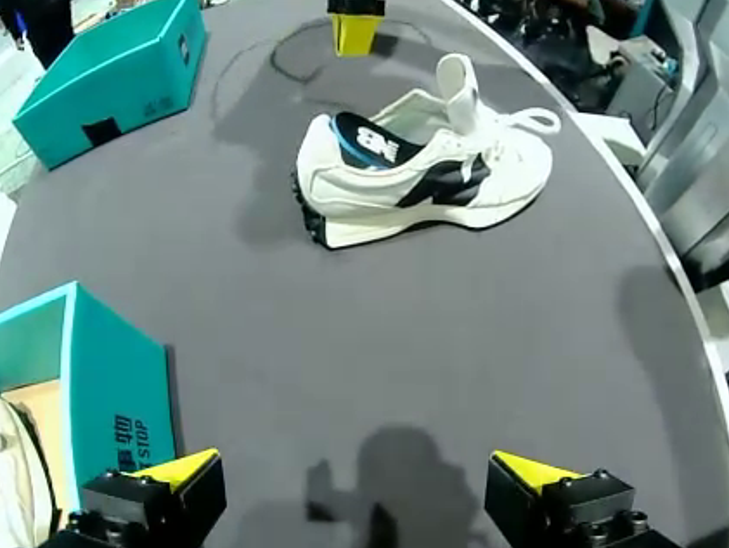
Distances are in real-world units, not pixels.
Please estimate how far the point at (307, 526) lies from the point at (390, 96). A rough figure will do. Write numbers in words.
five hundred forty-two millimetres
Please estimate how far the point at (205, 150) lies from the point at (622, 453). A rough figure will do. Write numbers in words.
six hundred nine millimetres
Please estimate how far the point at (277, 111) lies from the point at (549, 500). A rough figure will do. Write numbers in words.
five hundred thirty-five millimetres
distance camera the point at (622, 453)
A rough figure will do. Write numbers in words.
two hundred sixty-one millimetres
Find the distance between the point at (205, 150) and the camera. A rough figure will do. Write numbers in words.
four hundred forty-seven millimetres
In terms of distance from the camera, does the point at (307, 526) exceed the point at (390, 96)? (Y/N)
N
